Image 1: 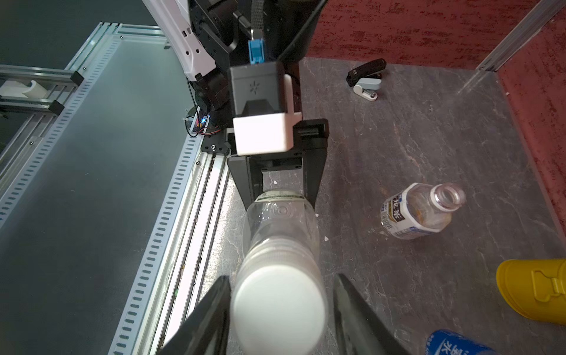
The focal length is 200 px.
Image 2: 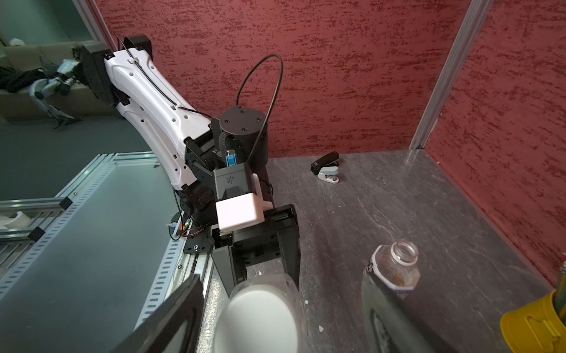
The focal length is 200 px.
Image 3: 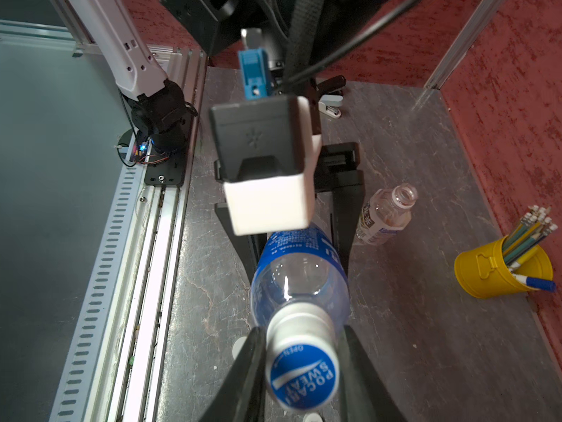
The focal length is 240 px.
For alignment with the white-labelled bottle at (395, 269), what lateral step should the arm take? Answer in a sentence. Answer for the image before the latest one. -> To line the gripper up with the white-labelled bottle at (395, 269), it needs to move 6.1 inches right.
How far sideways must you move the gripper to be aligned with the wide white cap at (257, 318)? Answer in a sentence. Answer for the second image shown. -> The horizontal offset in the image from the tool tip to the wide white cap at (257, 318) is 0.4 inches left.
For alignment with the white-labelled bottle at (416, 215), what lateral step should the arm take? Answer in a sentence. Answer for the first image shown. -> To be in line with the white-labelled bottle at (416, 215), the fingertips should slide 6.8 inches right.
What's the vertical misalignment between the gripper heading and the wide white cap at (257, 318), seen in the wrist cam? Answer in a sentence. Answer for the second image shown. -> The up/down offset of the wide white cap at (257, 318) from the tool axis, in the gripper's own frame, is 0.2 inches down.
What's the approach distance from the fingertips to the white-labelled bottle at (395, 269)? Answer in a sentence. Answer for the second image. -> The axial distance from the jaws to the white-labelled bottle at (395, 269) is 5.0 inches.
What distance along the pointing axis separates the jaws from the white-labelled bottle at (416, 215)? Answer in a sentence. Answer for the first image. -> Moving straight along its axis, the tool tip reaches the level of the white-labelled bottle at (416, 215) after 5.7 inches.
